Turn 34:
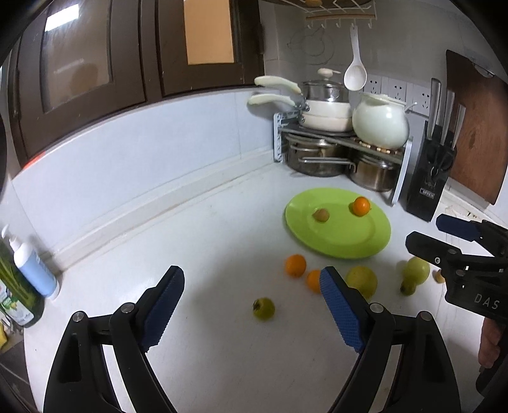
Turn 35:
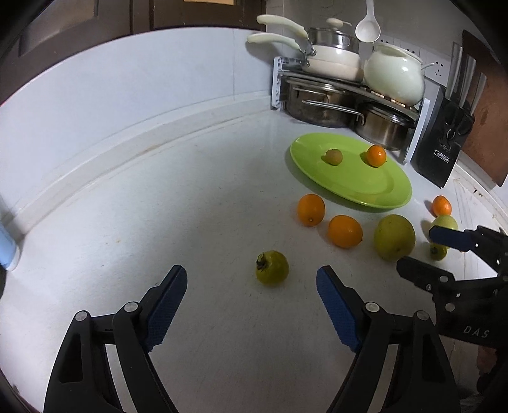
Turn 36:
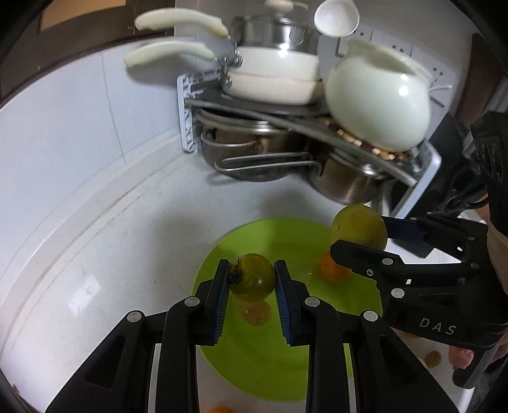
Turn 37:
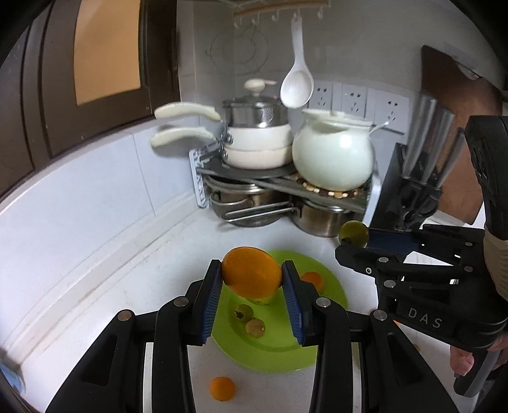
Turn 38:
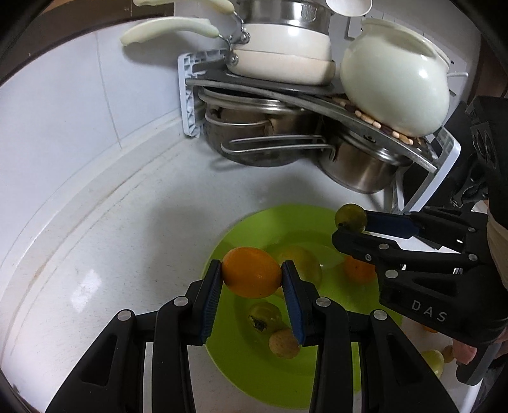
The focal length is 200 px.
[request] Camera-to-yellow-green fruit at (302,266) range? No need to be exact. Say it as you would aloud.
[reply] fifteen centimetres
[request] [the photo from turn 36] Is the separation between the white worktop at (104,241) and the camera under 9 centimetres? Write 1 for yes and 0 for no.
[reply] 0
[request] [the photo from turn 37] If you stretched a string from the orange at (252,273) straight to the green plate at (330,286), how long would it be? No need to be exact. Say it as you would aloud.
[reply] twenty-five centimetres
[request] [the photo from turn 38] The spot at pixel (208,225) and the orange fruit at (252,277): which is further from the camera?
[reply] the spot at pixel (208,225)
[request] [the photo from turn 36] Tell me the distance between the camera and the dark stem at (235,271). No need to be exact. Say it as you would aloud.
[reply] ten centimetres
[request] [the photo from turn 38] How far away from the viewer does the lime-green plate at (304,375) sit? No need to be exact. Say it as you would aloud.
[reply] twelve centimetres
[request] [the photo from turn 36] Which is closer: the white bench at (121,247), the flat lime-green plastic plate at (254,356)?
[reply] the flat lime-green plastic plate
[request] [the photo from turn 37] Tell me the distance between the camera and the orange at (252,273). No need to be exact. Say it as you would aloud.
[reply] ten centimetres
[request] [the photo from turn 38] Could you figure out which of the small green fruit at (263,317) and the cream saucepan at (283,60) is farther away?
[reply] the cream saucepan
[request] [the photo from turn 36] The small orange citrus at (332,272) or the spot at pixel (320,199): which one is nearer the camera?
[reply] the small orange citrus at (332,272)
